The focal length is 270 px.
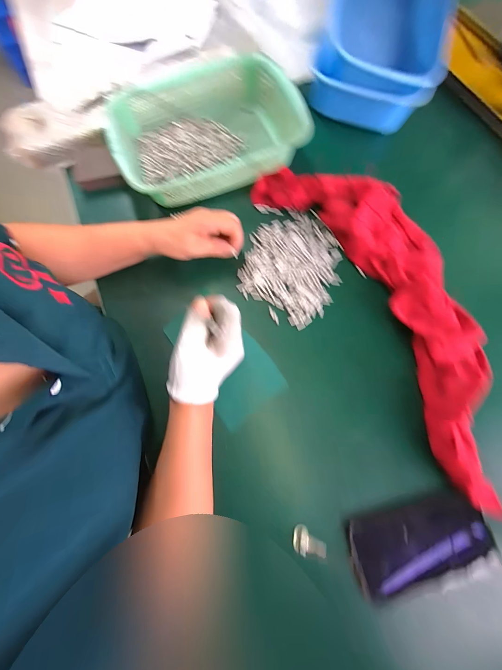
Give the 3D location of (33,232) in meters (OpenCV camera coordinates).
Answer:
(-0.283, -0.136, 0.317)

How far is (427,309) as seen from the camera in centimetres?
37.6

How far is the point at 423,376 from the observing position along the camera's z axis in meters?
0.376

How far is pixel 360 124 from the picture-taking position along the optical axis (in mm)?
487

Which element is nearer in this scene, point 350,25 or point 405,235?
point 405,235

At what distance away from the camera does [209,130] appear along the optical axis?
17.68 inches

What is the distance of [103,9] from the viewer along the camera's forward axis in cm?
50.7

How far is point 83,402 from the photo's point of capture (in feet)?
0.701

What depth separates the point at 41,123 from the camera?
15.60 inches

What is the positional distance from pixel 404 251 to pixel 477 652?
0.630m

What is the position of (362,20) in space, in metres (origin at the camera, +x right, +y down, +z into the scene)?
(0.241, -0.686, 0.524)

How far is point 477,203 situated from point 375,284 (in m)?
0.355

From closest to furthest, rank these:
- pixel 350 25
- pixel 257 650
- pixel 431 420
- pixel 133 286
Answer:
pixel 431 420 < pixel 133 286 < pixel 257 650 < pixel 350 25

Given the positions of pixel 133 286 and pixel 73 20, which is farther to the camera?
pixel 73 20

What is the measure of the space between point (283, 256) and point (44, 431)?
1.198ft

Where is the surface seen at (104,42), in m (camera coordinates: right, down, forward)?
(-0.316, -0.634, 0.493)

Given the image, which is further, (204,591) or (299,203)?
(204,591)

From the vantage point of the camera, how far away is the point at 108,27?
0.491 m

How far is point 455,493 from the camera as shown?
1.149 ft

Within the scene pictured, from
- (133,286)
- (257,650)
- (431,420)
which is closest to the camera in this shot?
(431,420)

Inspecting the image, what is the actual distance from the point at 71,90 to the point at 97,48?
0.461 feet

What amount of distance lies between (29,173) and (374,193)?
5.748ft

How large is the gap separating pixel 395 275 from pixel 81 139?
1.832 ft
